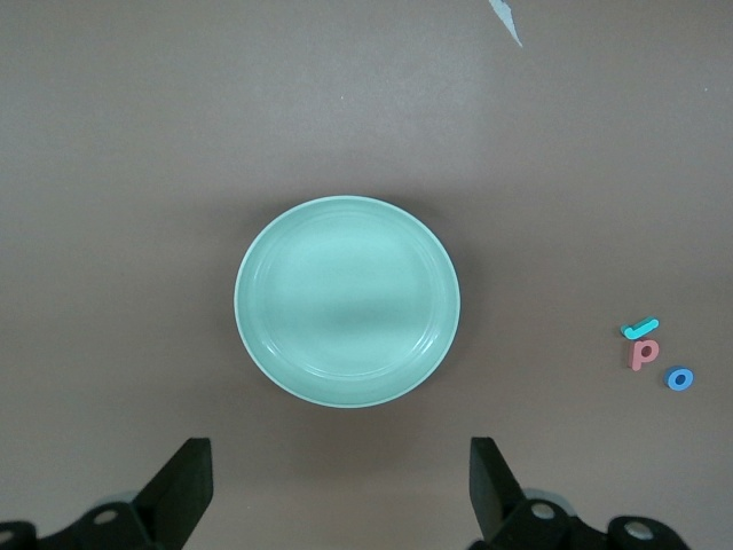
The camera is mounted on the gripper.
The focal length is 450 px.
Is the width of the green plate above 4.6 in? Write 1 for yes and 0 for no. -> 1
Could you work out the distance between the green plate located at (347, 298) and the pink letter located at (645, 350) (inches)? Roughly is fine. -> 12 in.
